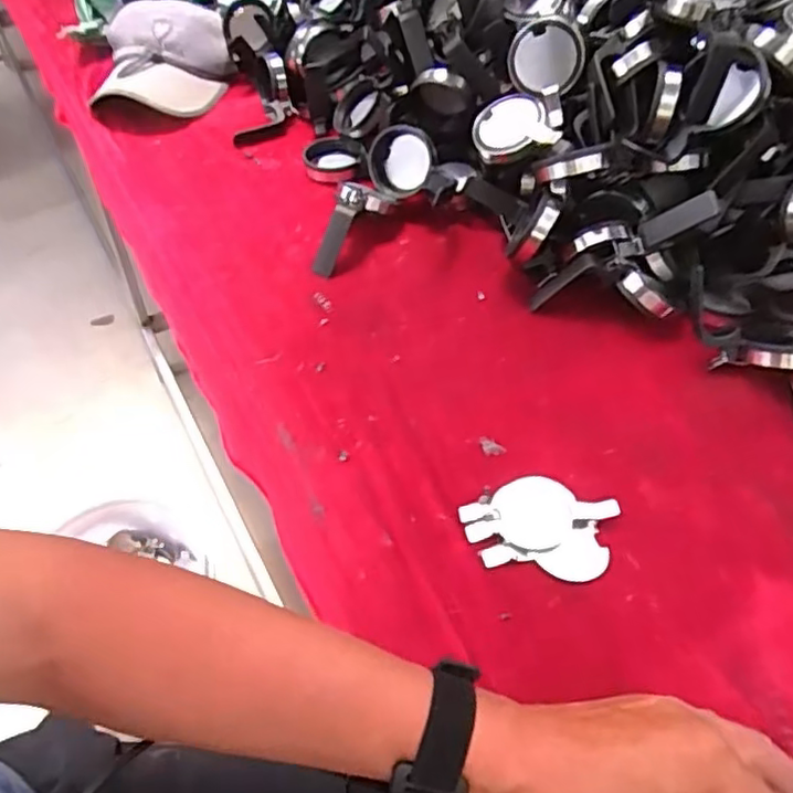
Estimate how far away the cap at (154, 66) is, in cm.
94.1
